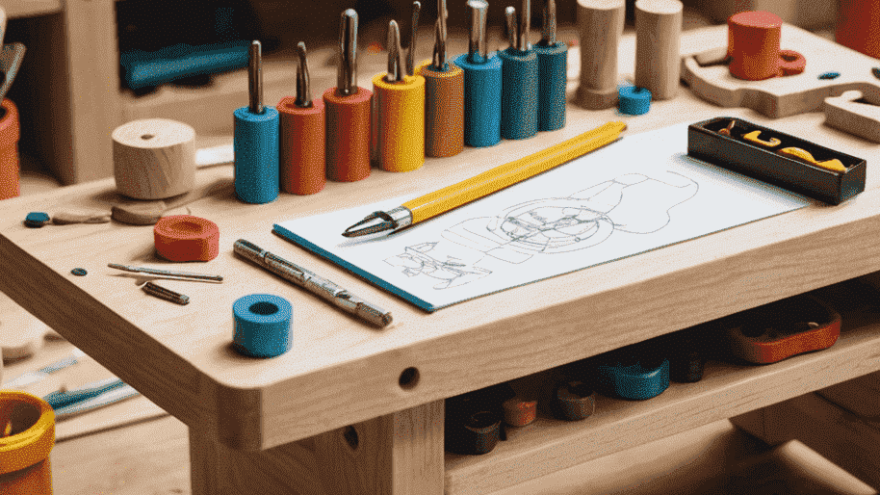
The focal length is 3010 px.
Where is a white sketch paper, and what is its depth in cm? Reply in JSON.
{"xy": [549, 222], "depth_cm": 133.3}
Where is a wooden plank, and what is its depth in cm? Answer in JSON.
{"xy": [686, 403], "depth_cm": 133.7}
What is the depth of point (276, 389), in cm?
118.4
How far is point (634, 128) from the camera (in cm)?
143.5
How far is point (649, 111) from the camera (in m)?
1.45
